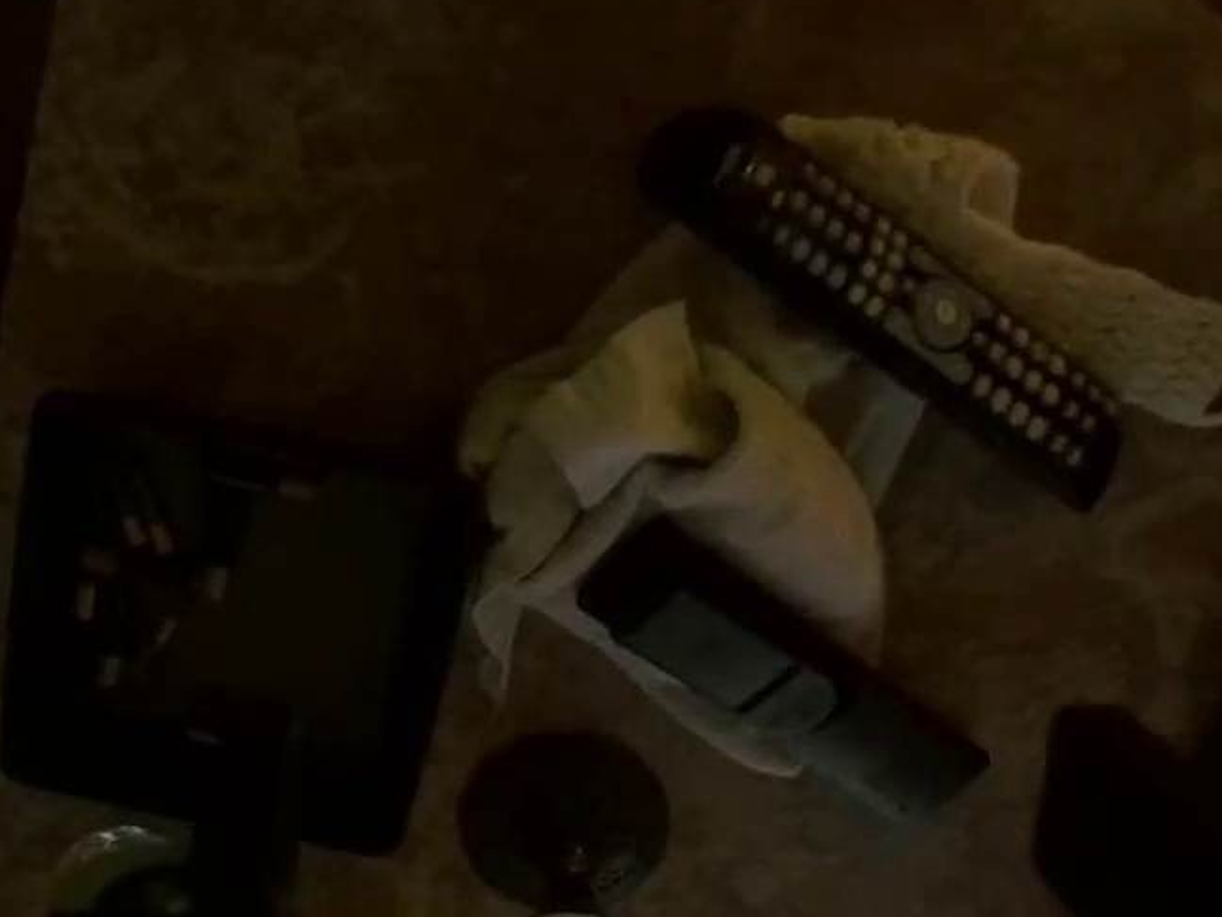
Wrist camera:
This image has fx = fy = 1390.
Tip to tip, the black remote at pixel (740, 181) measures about 21.3 cm.
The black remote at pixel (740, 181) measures 4.6 cm across.
